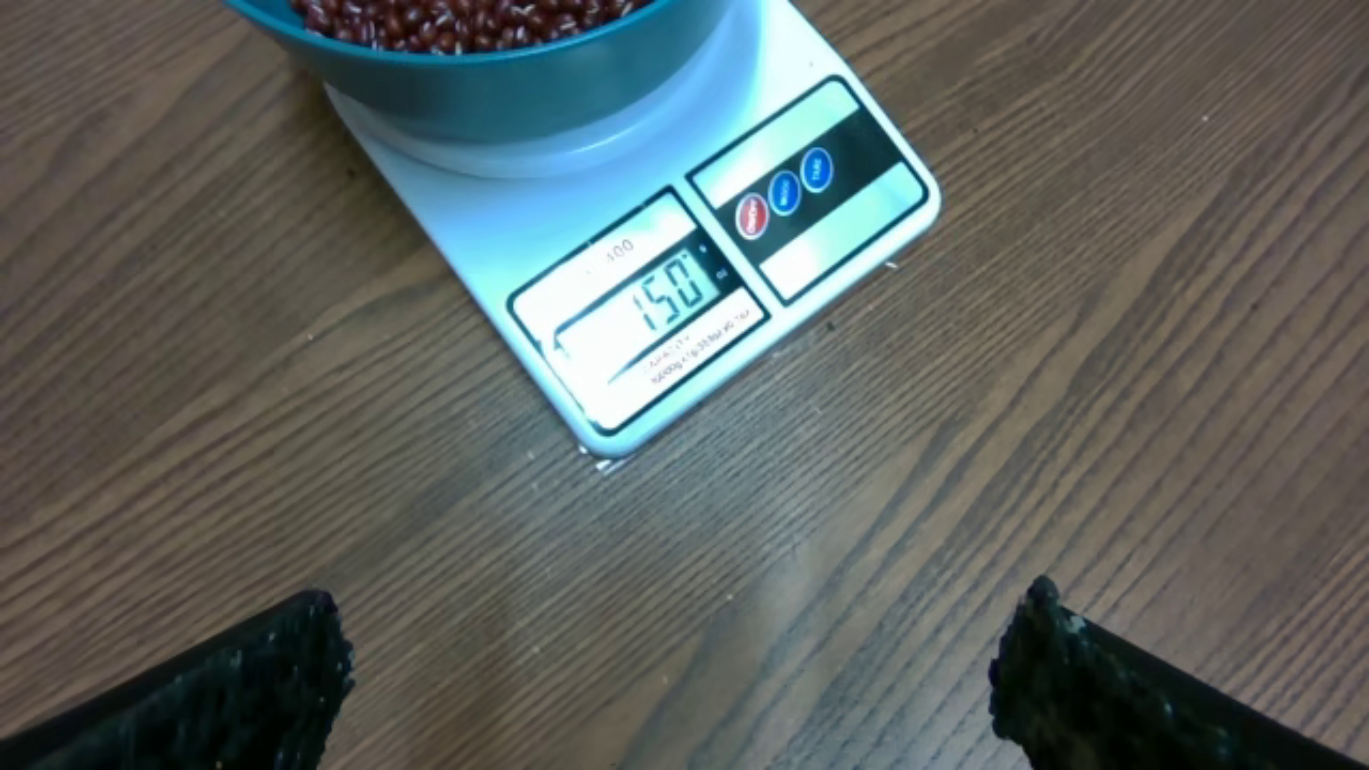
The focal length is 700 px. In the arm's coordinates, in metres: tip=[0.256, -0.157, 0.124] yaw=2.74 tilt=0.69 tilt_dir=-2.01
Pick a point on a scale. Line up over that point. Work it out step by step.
Scale: at (649, 236)
Where the gripper would land: (672, 588)
Error right in the image ≈ -0.010 m
Error up in the image ≈ 0.112 m
Image right, in the arm's axes = (cos(yaw), sin(yaw)) = (cos(2.74), sin(2.74)) = (-0.920, 0.391)
Image up, in the arm's axes = (-sin(yaw), cos(yaw)) = (-0.391, -0.920)
Move = error right × image right + error up × image up = -0.010 × (-0.920, 0.391) + 0.112 × (-0.391, -0.920) = (-0.035, -0.107) m
New position = tip + move = (0.256, -0.157) + (-0.035, -0.107) = (0.221, -0.264) m
Distance to move = √((-0.035)² + (-0.107)²) = 0.113 m
Lined up already (within 0.02 m)? 0.113 ≥ 0.02, so no
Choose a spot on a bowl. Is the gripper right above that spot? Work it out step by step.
Bowl: at (529, 93)
Where the gripper would land: (672, 588)
Error right in the image ≈ -0.037 m
Error up in the image ≈ 0.120 m
Image right, in the arm's axes = (cos(yaw), sin(yaw)) = (cos(2.74), sin(2.74)) = (-0.920, 0.391)
Image up, in the arm's axes = (-sin(yaw), cos(yaw)) = (-0.391, -0.920)
Move = error right × image right + error up × image up = -0.037 × (-0.920, 0.391) + 0.120 × (-0.391, -0.920) = (-0.013, -0.125) m
New position = tip + move = (0.256, -0.157) + (-0.013, -0.125) = (0.243, -0.282) m
Distance to move = √((-0.013)² + (-0.125)²) = 0.126 m
Lined up (within 0.02 m)? 0.126 ≥ 0.02, so no
